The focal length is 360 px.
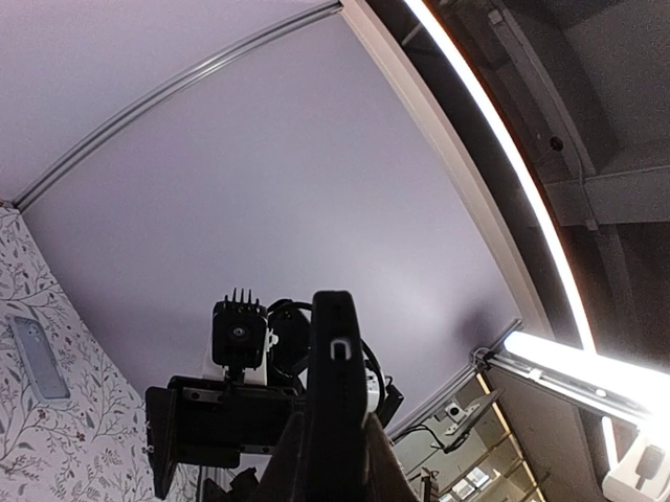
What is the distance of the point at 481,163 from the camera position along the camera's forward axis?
2639 mm

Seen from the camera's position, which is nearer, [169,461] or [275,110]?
[169,461]

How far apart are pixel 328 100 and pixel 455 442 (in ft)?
2.900

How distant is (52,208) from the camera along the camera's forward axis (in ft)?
2.112

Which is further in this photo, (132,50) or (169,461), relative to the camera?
(132,50)

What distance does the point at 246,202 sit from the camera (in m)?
0.767

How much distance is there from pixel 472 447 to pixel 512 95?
4292 millimetres

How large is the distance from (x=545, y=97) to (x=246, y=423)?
247.3cm

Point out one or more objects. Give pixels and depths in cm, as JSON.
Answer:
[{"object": "case", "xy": [40, 358], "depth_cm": 41.3}]

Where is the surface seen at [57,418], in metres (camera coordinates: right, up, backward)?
(-0.399, -0.251, -0.370)

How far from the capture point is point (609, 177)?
5.700 ft

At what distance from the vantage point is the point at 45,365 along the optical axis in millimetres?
416

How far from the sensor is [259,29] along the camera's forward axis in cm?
73.9

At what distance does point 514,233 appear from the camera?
273.6 centimetres

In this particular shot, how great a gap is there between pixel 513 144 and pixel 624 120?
97.4cm

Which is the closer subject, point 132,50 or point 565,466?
point 132,50

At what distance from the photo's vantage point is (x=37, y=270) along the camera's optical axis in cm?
54.4

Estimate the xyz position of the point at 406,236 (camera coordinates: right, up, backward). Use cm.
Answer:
(18.4, 2.2, -86.8)
